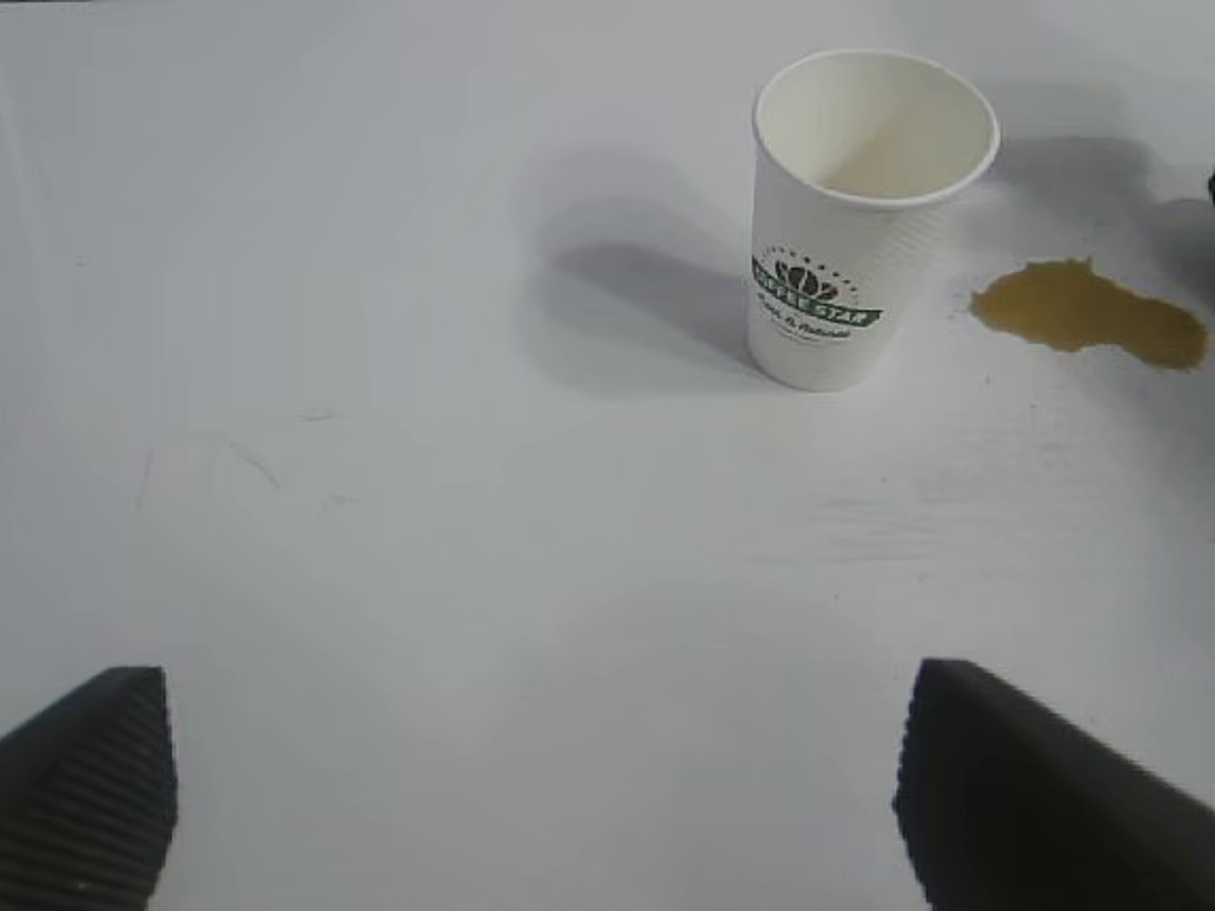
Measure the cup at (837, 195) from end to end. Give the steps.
Physical size ≈ 13.2 cm
Endpoints: (751, 350), (915, 57)
Size in the image = √((915 − 751)² + (350 − 57)²) = 336 px
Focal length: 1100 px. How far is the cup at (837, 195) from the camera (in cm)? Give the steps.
Distance = focal length × physical size ÷ size in the image = 1100 × 13.2 ÷ 336 = 43.2 cm
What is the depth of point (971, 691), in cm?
10.9
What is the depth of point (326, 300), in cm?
52.0
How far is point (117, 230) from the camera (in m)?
0.550
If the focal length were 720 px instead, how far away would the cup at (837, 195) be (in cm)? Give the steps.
Distance = focal length × physical size ÷ size in the image = 720 × 13.2 ÷ 336 = 28.3 cm
